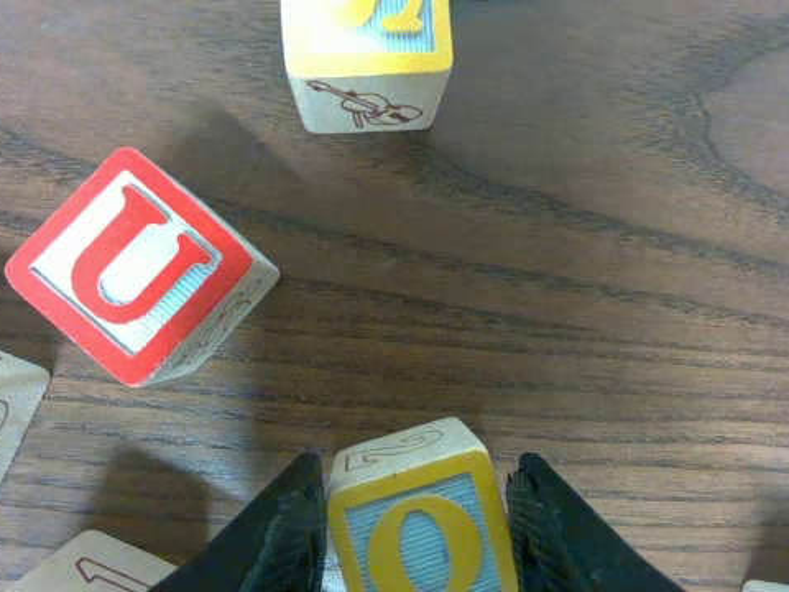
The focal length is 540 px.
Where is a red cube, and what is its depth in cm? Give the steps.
Position in the image: (137, 270)
Edge pixels: (78, 343), (202, 203)
Size in pixels = sqrt((202 - 78)^2 + (343 - 203)^2) = 187 px
Actual size ≈ 3.1 cm
Distance = focal length * actual size / size in pixels = 540 * 3.1 / 187 = 9.0 cm
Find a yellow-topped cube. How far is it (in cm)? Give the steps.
Position in the image: (418, 525)
Edge pixels: (334, 533), (500, 500)
Size in pixels = sqrt((500 - 334)^2 + (533 - 500)^2) = 169 px
Actual size ≈ 2.8 cm
Distance = focal length * actual size / size in pixels = 540 * 2.8 / 169 = 8.9 cm
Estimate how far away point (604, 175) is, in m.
0.128
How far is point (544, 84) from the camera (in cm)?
12.8
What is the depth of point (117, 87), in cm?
11.9
